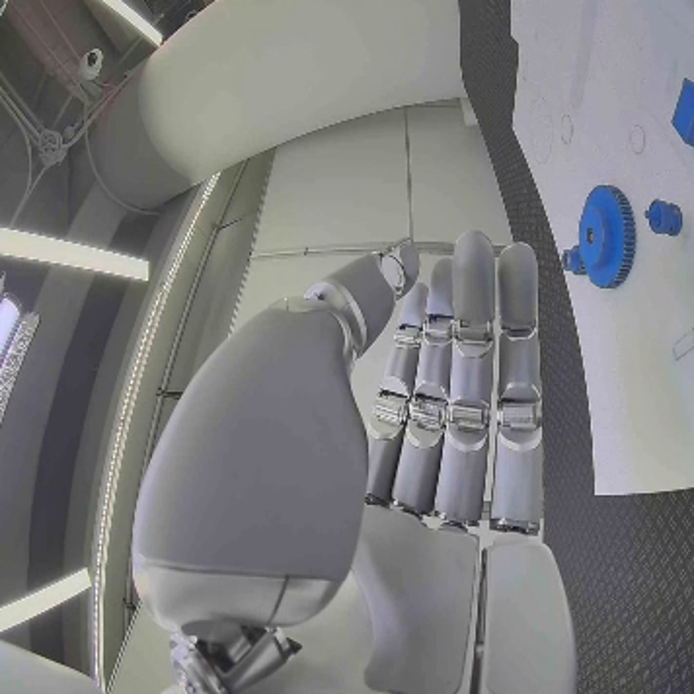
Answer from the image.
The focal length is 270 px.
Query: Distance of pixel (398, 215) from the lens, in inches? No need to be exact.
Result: 45 in.
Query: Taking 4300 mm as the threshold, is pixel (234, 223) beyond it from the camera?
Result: Nope.
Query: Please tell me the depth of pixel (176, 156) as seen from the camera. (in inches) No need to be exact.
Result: 48 in.
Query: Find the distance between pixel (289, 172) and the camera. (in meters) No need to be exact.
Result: 1.43 m.
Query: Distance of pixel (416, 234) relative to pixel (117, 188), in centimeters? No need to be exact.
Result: 183 cm.
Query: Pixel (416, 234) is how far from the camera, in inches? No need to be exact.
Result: 43 in.
